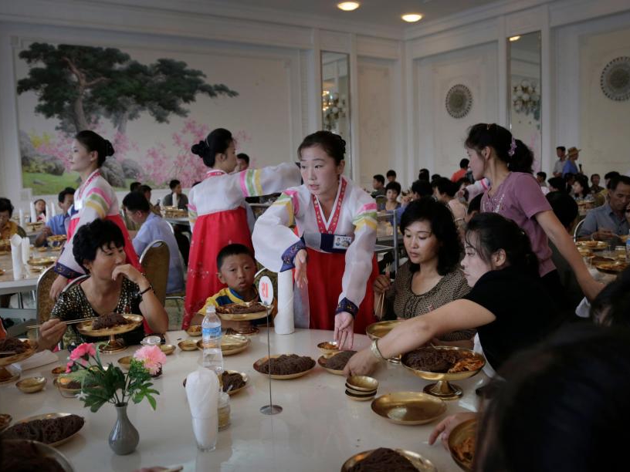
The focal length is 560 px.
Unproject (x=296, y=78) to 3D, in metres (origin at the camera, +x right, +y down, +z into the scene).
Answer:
(-0.40, -3.35, 11.82)

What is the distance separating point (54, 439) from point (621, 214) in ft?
16.1

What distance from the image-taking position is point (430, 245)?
8.74 ft

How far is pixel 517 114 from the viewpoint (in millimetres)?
10966

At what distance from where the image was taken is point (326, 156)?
259 centimetres

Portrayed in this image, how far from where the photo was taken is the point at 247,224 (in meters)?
4.07

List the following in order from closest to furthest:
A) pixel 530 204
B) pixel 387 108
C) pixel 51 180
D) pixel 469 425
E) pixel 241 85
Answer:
pixel 469 425, pixel 530 204, pixel 51 180, pixel 241 85, pixel 387 108

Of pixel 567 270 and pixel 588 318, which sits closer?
pixel 588 318

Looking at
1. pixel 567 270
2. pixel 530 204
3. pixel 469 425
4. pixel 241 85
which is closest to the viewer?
pixel 469 425

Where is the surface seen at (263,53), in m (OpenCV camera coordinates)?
(-1.04, -3.70, 11.30)

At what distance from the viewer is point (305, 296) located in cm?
270

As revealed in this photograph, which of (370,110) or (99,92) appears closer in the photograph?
(99,92)

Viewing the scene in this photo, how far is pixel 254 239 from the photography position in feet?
8.78

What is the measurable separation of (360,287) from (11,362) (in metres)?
1.38

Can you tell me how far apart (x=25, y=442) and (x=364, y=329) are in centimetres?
190

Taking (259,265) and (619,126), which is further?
(619,126)

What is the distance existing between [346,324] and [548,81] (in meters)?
9.61

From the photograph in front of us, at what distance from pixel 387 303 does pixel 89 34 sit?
852cm

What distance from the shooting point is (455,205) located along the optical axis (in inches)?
190

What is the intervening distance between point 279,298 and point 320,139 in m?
0.77

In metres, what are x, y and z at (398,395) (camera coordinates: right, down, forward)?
(0.25, 0.48, 1.67)

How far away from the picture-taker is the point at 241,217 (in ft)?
13.0

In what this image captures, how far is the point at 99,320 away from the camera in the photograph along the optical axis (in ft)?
7.51
